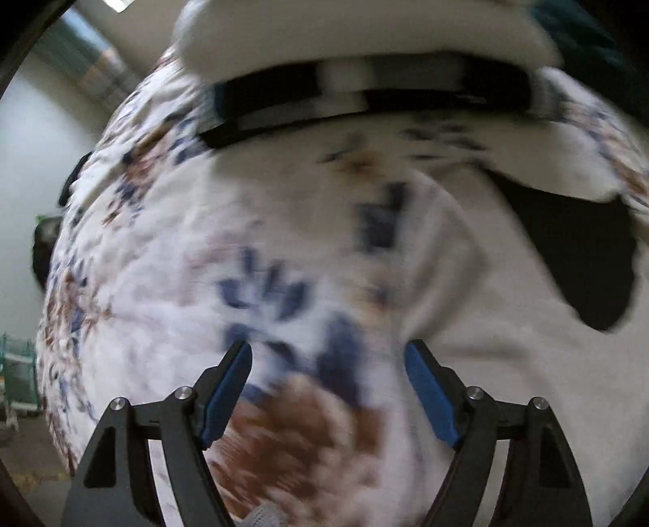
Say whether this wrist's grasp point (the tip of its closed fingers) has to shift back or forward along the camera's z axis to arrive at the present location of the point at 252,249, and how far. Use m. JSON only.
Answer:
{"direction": "forward", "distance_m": 0.037}

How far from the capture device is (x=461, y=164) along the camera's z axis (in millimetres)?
149

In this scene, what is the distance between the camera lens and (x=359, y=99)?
0.159m

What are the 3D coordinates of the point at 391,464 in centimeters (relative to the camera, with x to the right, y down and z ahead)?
(3.3, 10.7, 10.4)

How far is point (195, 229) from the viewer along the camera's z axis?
7.36 inches

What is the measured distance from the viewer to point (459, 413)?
6.5 cm

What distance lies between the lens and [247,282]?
6.33 inches

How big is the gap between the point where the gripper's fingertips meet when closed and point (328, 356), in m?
0.013

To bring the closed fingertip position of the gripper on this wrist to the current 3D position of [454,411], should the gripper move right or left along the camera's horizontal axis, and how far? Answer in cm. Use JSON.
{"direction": "right", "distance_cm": 4.1}

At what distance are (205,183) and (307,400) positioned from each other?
207mm

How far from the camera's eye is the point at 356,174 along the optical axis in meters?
0.166

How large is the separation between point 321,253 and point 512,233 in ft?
0.423

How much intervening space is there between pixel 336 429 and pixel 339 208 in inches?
5.45

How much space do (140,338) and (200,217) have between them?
12.3 cm

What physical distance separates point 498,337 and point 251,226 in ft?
0.591

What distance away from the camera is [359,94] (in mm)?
154

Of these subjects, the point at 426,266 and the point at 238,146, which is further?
the point at 238,146

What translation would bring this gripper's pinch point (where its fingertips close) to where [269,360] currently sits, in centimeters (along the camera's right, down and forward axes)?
(-3.8, 1.9, 1.1)

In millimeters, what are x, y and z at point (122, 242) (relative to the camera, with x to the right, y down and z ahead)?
(-242, -36, 205)

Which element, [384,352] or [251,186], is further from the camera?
[251,186]

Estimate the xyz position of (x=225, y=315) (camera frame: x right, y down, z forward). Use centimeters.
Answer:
(-7.3, 2.9, 15.7)

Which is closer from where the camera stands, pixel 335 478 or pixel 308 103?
pixel 335 478

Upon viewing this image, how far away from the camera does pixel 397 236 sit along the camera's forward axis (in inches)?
5.68

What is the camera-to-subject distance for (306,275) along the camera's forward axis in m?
0.152
